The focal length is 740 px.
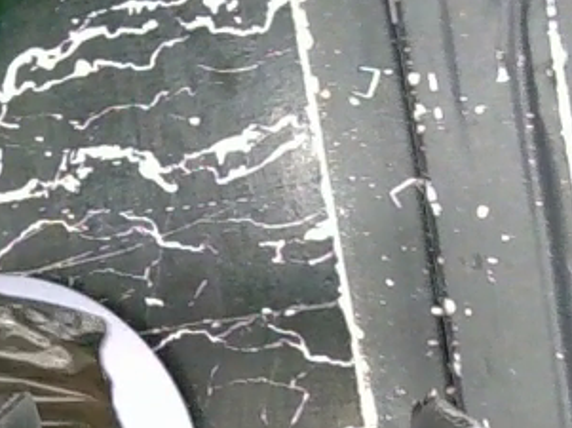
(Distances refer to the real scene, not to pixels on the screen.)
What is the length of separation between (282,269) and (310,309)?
2.3cm

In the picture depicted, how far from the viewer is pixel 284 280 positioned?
13.56 inches

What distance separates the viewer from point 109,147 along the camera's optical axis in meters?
0.353

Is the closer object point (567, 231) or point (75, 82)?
point (567, 231)

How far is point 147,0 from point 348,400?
20.6cm

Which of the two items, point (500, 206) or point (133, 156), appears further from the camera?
point (133, 156)

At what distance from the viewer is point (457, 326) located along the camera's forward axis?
1.092 feet

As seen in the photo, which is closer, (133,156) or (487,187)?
(487,187)

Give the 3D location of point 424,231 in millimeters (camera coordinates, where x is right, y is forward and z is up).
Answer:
(61, 337, -8)

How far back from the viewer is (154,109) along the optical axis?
35.0 cm

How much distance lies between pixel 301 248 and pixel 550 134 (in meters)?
0.115

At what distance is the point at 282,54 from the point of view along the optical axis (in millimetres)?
342

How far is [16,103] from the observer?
35.9 centimetres

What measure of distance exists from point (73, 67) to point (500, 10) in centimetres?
19.1

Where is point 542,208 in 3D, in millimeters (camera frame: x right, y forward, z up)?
(108, 325, 1)

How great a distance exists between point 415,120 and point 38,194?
0.180 meters

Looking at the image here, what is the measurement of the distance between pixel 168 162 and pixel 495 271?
0.155m

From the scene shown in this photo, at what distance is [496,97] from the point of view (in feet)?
1.073

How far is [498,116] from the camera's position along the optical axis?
327 mm

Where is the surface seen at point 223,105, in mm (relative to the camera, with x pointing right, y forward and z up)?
(-29, 346, 48)

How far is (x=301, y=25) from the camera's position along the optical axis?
341mm
